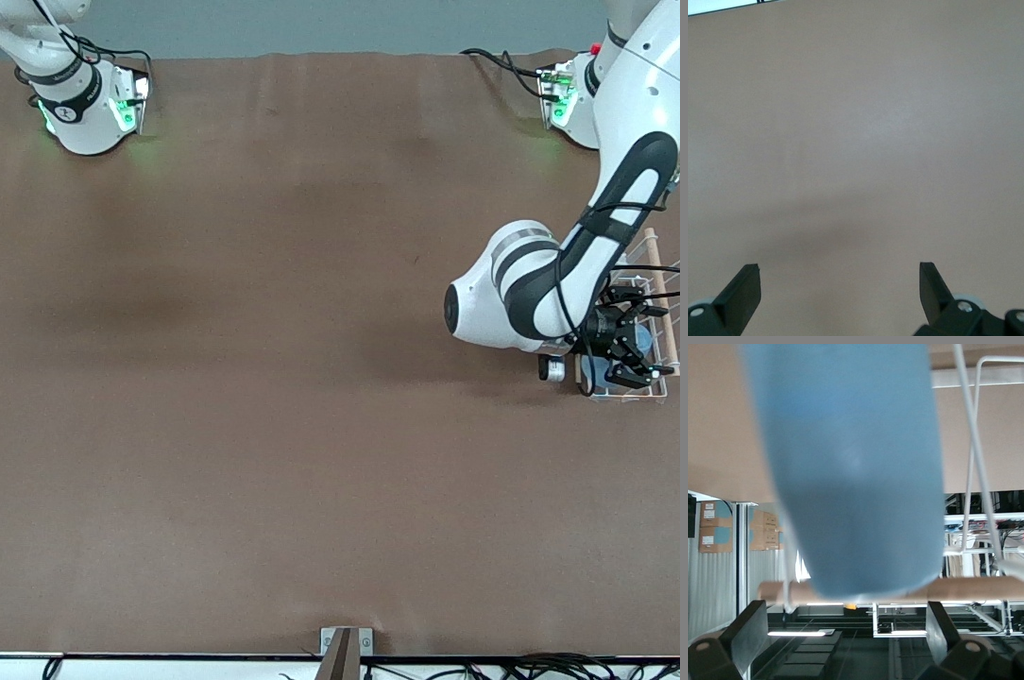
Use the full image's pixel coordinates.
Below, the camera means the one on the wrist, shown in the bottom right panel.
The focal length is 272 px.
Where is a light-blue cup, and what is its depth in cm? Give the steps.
Location: (848, 469)
Opposite edges: (773, 476), (941, 449)
Apparent size = √((941 - 773)² + (476 - 449)²) = 170 px
Real size ≈ 6.7 cm
Distance from the camera = focal length × real size / apparent size = 272 × 6.7 / 170 = 10.7 cm
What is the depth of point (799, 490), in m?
0.10
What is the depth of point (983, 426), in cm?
34.5
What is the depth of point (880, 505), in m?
0.10
